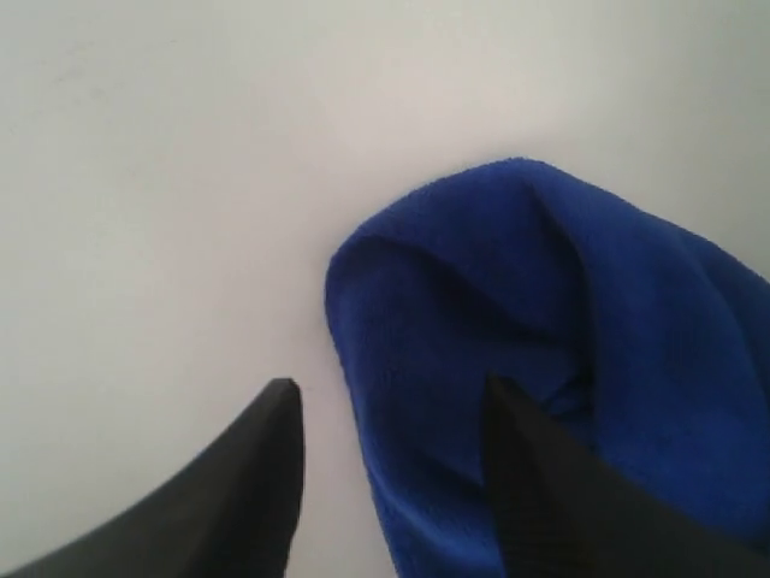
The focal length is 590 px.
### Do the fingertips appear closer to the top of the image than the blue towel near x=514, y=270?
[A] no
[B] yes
[A]

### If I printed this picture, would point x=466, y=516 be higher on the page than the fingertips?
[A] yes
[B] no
[B]

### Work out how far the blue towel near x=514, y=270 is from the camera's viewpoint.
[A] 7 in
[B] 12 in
[A]

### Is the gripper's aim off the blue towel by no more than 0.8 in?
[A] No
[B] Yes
[A]

